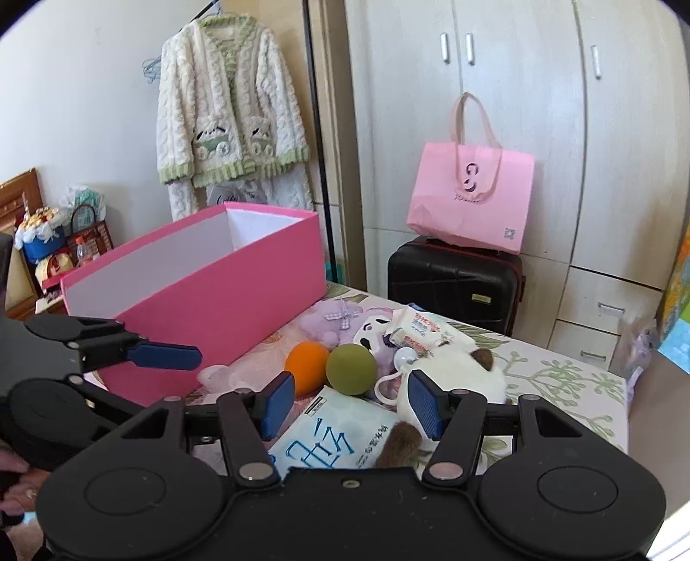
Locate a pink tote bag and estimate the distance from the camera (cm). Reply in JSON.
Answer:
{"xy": [472, 201], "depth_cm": 73.8}

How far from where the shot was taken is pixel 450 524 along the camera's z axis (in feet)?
0.14

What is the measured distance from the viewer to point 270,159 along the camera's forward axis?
106.9 cm

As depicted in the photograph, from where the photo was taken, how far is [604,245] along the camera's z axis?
0.68m

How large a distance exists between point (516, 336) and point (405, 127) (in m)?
0.77

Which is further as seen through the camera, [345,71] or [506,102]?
[345,71]

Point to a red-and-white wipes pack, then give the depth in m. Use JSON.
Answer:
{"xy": [425, 330], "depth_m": 0.277}

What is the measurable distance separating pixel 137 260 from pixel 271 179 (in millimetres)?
965

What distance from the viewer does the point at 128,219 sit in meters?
1.27

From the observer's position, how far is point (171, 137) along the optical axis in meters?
0.80

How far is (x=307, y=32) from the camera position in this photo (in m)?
0.60

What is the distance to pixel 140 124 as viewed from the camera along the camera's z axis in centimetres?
112.2

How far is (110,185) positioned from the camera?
1131 millimetres

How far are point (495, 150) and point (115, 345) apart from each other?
852 mm

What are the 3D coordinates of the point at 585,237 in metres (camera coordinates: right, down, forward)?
(0.664, -0.194, 0.709)

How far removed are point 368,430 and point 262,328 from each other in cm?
17.2

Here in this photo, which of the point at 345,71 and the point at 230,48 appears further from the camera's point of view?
the point at 345,71

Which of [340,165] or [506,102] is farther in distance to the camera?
[340,165]

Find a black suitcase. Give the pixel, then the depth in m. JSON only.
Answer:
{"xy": [453, 281], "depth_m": 0.771}

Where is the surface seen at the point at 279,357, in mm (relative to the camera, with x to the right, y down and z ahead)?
(-71, 53, 321)

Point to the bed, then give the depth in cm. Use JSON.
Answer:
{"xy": [561, 380], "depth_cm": 25.8}

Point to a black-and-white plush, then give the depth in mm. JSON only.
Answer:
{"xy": [373, 330], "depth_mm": 290}

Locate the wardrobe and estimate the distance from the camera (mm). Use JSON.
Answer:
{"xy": [518, 86], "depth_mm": 612}
